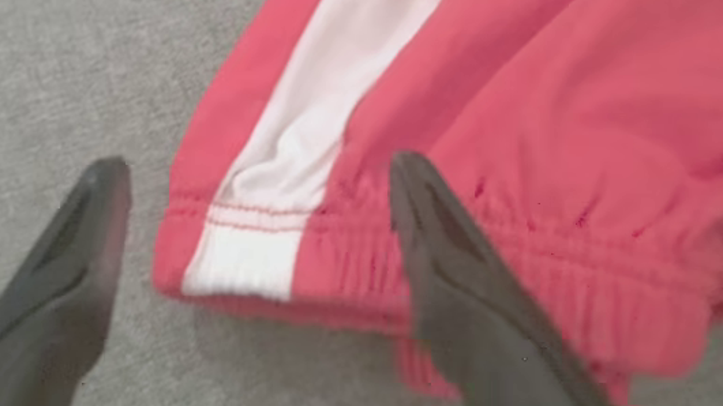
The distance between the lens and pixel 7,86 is 15cm.
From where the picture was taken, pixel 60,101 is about 15cm away.
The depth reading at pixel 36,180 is 14cm.
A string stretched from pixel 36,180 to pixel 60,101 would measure 2cm.
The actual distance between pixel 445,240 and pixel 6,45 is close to 13cm.
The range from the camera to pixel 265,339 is 15cm.
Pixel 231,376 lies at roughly 14cm from the camera.
